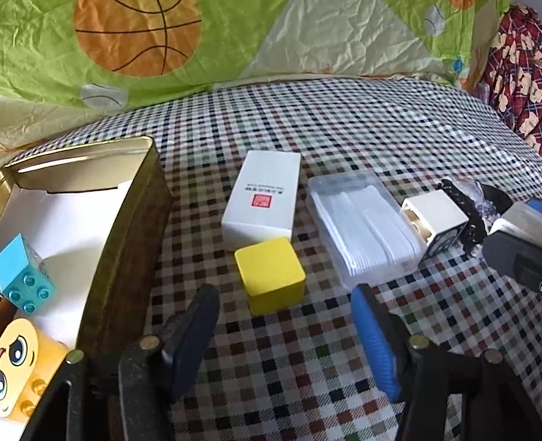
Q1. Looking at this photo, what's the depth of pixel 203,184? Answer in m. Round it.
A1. 0.21 m

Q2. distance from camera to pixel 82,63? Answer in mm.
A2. 226 mm

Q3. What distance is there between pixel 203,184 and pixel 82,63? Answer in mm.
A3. 239 mm

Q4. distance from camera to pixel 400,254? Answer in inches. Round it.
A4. 5 in

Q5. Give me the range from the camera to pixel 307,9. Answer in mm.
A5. 279 mm

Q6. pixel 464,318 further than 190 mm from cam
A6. no

